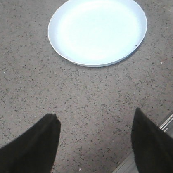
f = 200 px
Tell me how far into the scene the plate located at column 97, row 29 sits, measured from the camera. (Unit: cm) ~38.8 cm
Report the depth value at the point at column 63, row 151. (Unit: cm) ~28.9 cm
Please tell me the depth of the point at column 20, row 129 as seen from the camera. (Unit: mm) ~315 mm
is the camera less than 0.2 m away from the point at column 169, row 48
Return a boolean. False
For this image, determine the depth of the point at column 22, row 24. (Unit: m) ~0.429 m
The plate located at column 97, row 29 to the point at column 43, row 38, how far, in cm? ~10.9 cm
